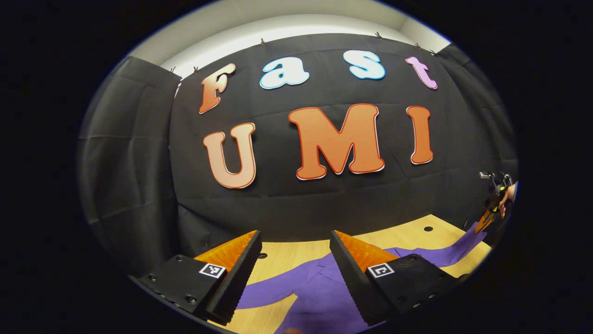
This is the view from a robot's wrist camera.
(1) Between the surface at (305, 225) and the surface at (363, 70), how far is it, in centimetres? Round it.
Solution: roughly 94 centimeters
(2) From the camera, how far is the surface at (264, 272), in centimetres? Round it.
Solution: roughly 48 centimeters
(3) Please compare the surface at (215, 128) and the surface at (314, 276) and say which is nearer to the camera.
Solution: the surface at (314, 276)
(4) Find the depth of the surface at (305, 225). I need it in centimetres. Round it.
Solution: roughly 71 centimeters
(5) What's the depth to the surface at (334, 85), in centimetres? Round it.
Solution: roughly 57 centimeters
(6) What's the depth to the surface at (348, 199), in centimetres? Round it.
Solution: roughly 66 centimeters
